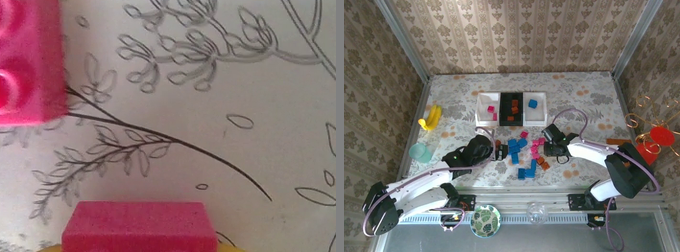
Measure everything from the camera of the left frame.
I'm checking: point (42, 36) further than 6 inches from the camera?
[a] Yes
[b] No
b
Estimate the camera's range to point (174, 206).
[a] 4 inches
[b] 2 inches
a
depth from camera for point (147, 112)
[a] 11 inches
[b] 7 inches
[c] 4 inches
c
